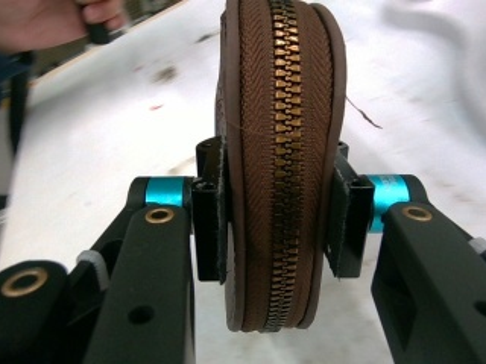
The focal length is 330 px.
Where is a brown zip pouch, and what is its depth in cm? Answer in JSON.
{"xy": [281, 79], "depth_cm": 8.0}
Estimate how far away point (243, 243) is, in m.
0.090
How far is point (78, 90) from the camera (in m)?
0.385
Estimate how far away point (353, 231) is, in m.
0.085
